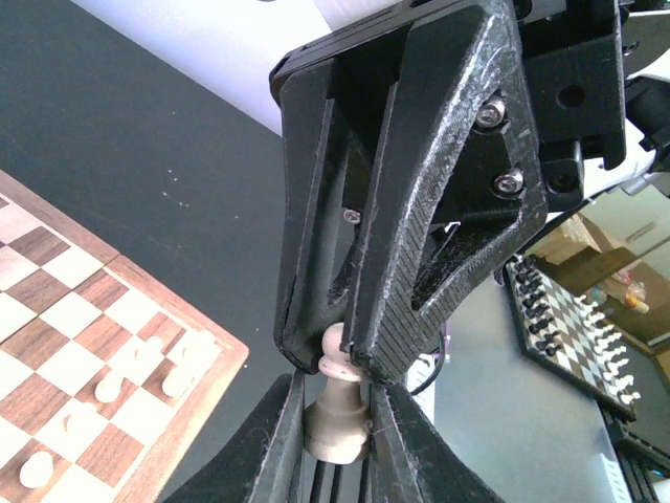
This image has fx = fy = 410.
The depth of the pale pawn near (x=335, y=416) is 3.4 in.
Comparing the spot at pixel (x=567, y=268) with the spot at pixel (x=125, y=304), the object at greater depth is the spot at pixel (x=567, y=268).
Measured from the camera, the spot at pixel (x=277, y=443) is 2.5 in away.
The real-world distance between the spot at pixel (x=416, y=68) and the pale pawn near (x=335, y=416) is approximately 3.0 in.
